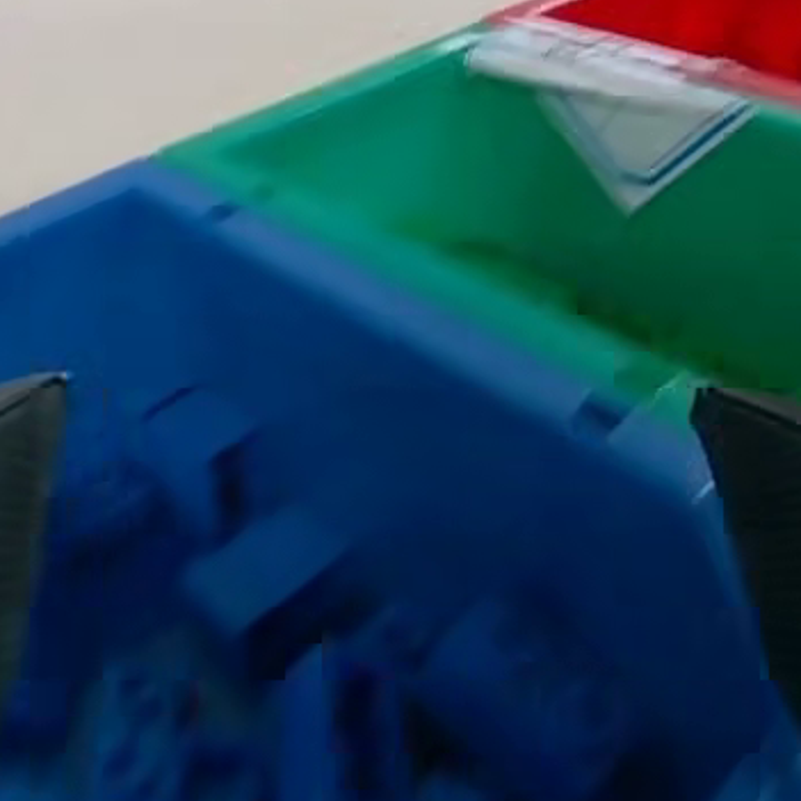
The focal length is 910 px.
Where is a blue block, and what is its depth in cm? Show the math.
Pixel: (338, 797)
Edges: (277, 754), (405, 754)
Size in pixels = 405 - 277 = 128 px
Actual size: about 2.2 cm
Distance from the camera = focal length * actual size / size in pixels = 910 * 2.2 / 128 = 15.6 cm
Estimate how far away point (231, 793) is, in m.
0.155
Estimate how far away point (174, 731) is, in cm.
16.5
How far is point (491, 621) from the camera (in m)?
0.165
